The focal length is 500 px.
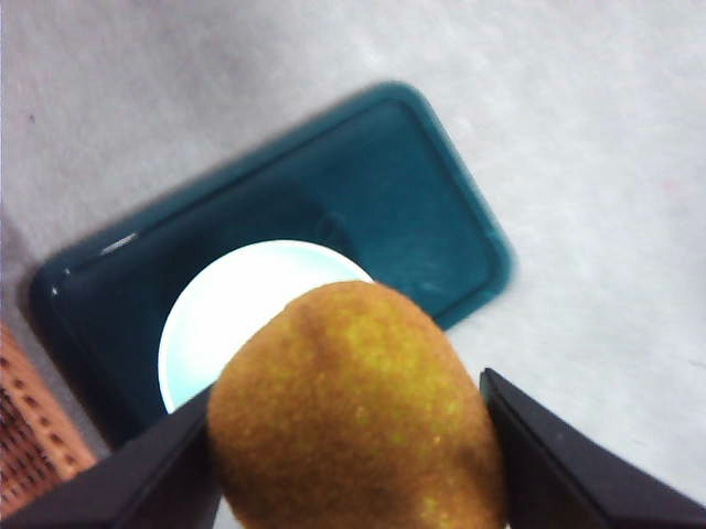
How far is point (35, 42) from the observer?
0.300 metres

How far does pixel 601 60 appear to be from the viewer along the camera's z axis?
368 mm

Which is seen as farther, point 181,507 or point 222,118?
point 222,118

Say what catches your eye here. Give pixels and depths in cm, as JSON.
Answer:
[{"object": "yellowish fruit", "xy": [355, 411], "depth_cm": 8.3}, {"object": "bowl", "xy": [237, 312], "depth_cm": 29.3}]

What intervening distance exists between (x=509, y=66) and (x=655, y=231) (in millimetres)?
161

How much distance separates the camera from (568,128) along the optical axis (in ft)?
1.180

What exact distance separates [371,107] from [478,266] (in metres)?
0.128

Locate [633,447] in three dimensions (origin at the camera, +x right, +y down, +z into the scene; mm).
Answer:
(191, 128, 352)

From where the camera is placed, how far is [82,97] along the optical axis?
0.303 meters

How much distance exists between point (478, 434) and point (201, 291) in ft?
0.668

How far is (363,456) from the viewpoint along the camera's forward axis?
0.080 m

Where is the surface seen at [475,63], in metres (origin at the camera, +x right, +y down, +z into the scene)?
(0.080, -0.141, 0.350)

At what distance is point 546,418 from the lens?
0.096 metres

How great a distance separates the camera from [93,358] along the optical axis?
287 mm

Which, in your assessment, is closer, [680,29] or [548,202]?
[548,202]

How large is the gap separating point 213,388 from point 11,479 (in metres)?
0.248

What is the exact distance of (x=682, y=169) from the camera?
1.227 ft

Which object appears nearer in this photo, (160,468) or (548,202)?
(160,468)
